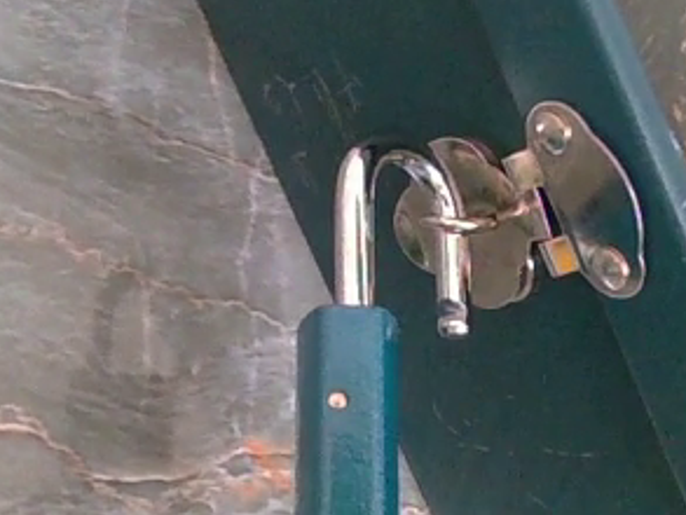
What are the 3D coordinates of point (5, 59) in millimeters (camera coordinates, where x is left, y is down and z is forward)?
(49, -29, 135)

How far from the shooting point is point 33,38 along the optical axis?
13.7cm

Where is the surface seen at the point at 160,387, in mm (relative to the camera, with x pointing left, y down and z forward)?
(28, 20, 138)

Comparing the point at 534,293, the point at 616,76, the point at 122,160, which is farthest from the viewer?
the point at 122,160

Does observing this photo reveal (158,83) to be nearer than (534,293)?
No

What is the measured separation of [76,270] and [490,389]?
63 millimetres

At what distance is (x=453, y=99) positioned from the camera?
11.3cm

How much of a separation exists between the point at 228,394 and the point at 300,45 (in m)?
0.054

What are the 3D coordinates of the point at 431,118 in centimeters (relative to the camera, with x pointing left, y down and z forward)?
(-1.1, -1.8, 11.7)

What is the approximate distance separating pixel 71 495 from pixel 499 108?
7.9cm

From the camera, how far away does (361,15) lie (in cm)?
12.0

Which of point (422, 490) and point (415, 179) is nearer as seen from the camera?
point (415, 179)

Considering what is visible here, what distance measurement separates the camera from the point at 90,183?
0.138 meters

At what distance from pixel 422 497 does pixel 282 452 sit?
0.091 ft

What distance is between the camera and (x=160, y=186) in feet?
0.471

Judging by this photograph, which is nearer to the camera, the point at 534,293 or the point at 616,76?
the point at 616,76

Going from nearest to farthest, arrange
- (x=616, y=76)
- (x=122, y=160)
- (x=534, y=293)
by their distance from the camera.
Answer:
(x=616, y=76), (x=534, y=293), (x=122, y=160)

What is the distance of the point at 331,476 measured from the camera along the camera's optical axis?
9.3 cm

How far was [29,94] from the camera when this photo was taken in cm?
13.6

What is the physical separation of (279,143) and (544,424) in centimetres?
6.0

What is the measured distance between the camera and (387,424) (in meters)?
0.096

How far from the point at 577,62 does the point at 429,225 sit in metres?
0.030

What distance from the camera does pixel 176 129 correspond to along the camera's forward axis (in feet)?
0.481
